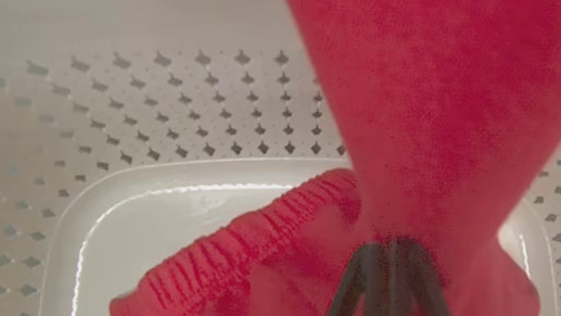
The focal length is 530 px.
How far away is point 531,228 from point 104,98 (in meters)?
0.21

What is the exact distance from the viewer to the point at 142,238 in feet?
0.96

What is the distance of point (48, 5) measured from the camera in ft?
0.58

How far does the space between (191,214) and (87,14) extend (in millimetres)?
132

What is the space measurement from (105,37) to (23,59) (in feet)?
0.09

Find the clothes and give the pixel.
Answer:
[466, 12]

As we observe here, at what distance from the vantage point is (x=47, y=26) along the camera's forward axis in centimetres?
18.5

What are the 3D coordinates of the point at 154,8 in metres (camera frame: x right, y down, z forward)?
(-0.036, -0.044, 0.178)

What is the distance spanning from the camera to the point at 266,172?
28.6cm

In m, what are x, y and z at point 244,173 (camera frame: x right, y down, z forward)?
(-0.018, 0.009, 0.288)

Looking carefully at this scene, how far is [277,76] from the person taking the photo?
21.1 centimetres

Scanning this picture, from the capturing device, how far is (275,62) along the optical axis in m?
0.20

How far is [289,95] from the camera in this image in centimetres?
22.5

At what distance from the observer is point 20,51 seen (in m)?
0.19
